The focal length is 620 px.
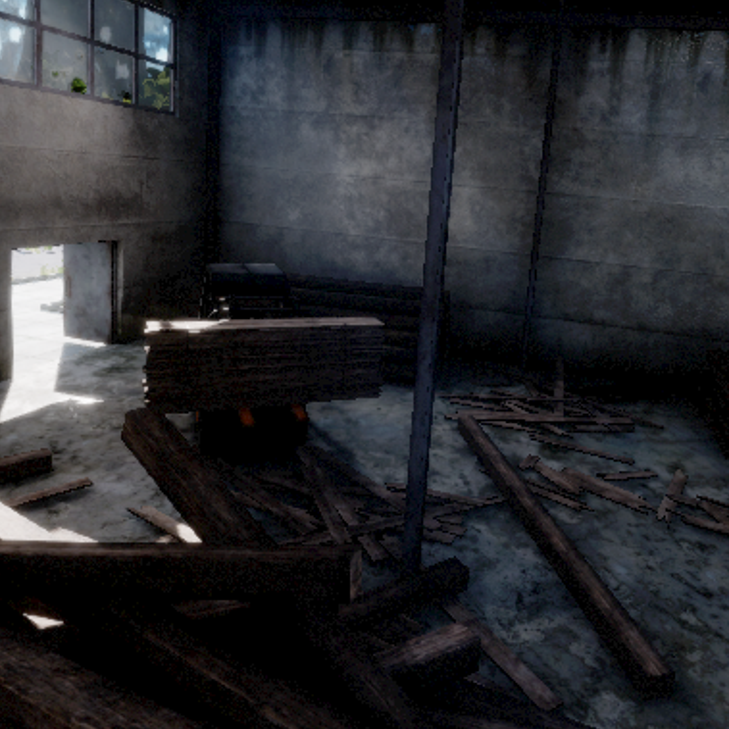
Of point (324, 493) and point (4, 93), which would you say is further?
point (4, 93)

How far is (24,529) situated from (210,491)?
1.38 metres

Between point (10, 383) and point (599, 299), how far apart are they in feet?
35.7

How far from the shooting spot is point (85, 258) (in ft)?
44.1

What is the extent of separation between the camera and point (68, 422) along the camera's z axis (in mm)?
9897

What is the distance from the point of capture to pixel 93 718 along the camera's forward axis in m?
2.59

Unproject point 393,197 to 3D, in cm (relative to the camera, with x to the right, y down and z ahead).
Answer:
(68, -380, 1355)

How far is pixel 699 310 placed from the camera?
1169 centimetres

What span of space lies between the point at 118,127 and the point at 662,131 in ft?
35.2

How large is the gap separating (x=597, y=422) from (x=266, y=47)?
10.9 m

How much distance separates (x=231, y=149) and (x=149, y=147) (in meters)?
2.15

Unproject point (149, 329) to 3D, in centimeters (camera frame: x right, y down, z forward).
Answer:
(-225, -42, 706)

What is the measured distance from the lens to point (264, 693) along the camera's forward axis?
3.46 meters

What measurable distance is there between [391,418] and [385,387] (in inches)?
59.0

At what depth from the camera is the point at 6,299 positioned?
11.1 metres

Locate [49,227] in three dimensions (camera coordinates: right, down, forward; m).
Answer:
(-5.41, -2.47, 11.51)

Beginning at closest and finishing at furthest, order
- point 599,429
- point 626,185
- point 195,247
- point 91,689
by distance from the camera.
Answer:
point 91,689 → point 599,429 → point 626,185 → point 195,247

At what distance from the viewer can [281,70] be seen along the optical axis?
45.2 feet

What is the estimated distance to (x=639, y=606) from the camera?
6.01m

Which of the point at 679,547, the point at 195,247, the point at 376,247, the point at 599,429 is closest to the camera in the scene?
the point at 679,547

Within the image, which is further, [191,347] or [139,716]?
[191,347]

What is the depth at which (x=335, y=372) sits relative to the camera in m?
7.83

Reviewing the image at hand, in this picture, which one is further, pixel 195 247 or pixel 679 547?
pixel 195 247
